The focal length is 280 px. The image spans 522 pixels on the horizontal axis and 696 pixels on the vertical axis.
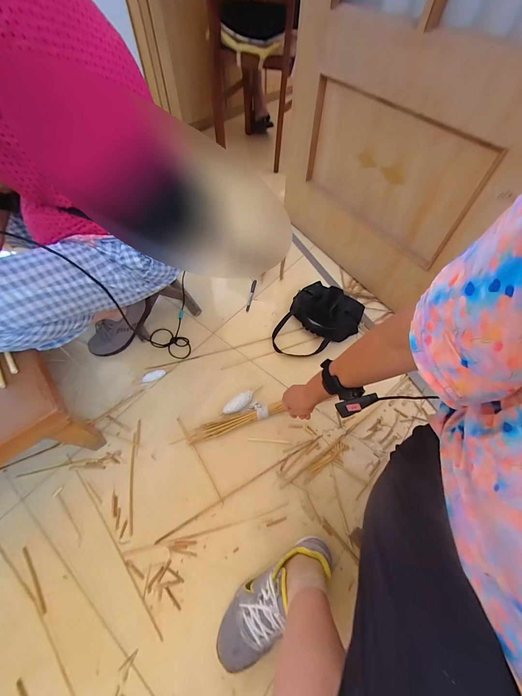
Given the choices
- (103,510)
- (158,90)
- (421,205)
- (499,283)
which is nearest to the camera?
(499,283)

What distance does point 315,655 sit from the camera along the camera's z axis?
1.026ft

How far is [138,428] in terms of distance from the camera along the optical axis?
69.4cm

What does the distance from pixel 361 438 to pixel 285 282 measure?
56.4cm

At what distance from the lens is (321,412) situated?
28.67 inches

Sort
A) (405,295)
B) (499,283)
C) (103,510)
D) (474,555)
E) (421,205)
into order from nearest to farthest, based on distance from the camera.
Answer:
(499,283) < (474,555) < (103,510) < (421,205) < (405,295)

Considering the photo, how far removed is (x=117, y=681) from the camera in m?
0.469

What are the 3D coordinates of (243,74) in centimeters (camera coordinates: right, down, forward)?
(-7.6, -120.7, 124.2)

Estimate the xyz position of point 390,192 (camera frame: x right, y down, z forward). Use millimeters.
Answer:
(341, -409, 739)

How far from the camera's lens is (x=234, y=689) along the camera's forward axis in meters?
0.461

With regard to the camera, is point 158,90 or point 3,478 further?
point 158,90

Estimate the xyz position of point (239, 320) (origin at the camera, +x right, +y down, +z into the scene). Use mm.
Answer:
(-70, -88, 893)

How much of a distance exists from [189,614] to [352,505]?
14.57 inches

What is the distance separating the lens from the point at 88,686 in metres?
0.466

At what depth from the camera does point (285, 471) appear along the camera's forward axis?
64.5cm

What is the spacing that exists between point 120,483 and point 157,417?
0.161 m

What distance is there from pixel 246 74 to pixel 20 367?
1.473 metres

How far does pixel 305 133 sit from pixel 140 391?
955 millimetres

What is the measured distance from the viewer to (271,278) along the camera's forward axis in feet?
3.255

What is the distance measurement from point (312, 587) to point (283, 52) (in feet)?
5.173

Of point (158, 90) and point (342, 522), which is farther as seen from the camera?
point (158, 90)

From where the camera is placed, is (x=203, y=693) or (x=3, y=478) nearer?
(x=203, y=693)

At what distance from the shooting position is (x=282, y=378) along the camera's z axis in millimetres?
777
